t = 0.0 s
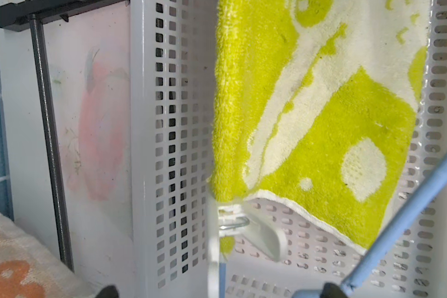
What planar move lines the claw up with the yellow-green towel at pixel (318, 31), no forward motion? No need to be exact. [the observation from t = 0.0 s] Right 67 millimeters; up 38 millimeters
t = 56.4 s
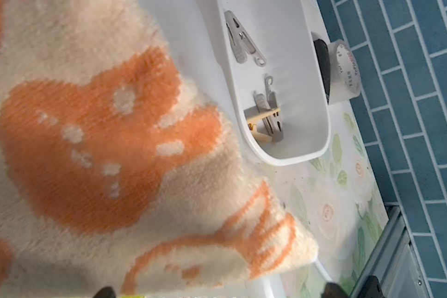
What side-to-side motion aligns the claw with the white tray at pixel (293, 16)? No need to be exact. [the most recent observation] Right 91 millimeters
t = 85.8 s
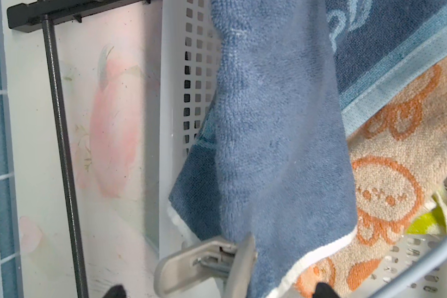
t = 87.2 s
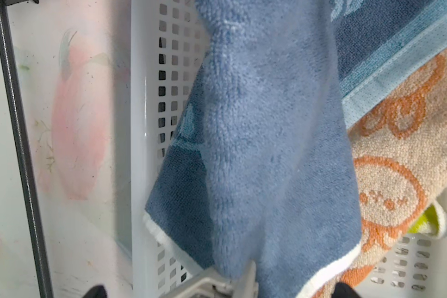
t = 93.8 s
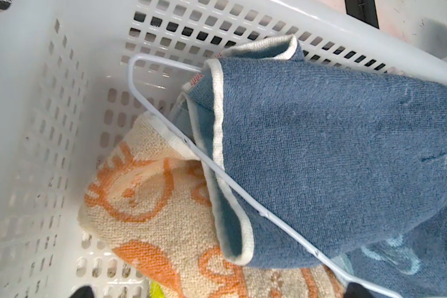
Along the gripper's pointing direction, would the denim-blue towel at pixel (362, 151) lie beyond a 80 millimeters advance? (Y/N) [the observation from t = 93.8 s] Y
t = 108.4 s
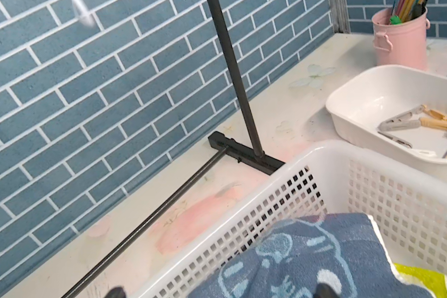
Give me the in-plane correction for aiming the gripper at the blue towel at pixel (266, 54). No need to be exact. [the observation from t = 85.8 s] Right 17 millimeters; up 55 millimeters
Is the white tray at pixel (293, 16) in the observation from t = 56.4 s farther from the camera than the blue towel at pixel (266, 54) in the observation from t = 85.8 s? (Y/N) Y
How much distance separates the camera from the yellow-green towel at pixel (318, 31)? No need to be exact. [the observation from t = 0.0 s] 210 millimeters
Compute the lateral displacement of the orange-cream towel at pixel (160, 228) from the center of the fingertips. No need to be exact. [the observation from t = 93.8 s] Left 31 millimeters
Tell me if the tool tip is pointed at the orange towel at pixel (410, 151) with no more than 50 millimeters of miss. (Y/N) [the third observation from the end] N
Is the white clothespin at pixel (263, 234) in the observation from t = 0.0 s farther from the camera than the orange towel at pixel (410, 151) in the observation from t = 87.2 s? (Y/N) Y
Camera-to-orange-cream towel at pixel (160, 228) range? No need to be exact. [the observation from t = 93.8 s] 161 millimeters
